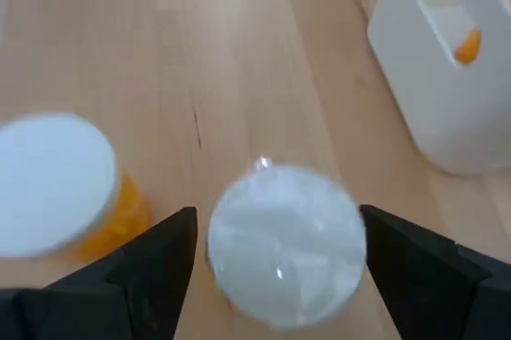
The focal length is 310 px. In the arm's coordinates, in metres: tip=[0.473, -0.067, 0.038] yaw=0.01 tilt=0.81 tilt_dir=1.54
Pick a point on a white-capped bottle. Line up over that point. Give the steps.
White-capped bottle: pixel (289, 246)
Spot straight below the gripper: (282, 222)
Error right in the picture ~ -0.002 m
Error up in the picture ~ -0.013 m
Picture right, in the arm's axes = (cos(yaw), sin(yaw)) = (cos(0.01), sin(0.01)) = (1.000, 0.010)
Picture up, in the arm's axes = (-sin(yaw), cos(yaw)) = (-0.010, 1.000)
Move = error right * picture right + error up * picture up = -0.002 * (1.000, 0.010) + (-0.013) * (-0.010, 1.000) = (-0.002, -0.013) m
Target = tip + move = (0.473, -0.067) + (-0.002, -0.013) = (0.471, -0.080) m
Distance to move = sqrt((-0.002)**2 + (-0.013)**2) = 0.013 m
Already lined up (within 0.02 m)? 0.013 < 0.02, so yes
